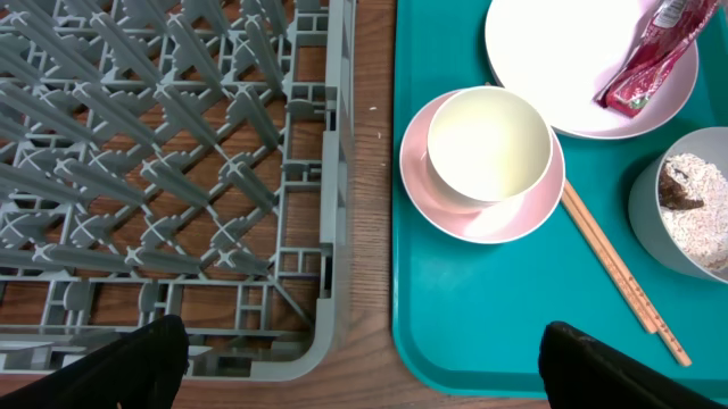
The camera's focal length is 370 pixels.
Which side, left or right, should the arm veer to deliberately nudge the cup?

right

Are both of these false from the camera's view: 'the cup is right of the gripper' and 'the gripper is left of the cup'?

no

